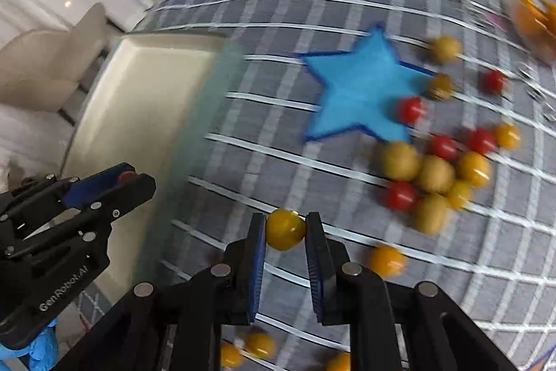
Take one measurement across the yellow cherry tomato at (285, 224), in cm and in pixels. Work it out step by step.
Actual size ≈ 1.9 cm
Edges: (285, 209), (285, 250)
Size in the image = 250 - 209 = 41 px
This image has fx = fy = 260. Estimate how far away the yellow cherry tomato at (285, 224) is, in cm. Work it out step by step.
Depth = focal length * actual size / size in the image = 260 * 1.9 / 41 = 12.0 cm
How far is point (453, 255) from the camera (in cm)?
14.4
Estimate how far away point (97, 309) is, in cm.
22.5
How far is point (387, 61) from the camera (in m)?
0.195
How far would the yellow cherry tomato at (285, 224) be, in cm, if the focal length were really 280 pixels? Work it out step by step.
Depth = focal length * actual size / size in the image = 280 * 1.9 / 41 = 13.0 cm
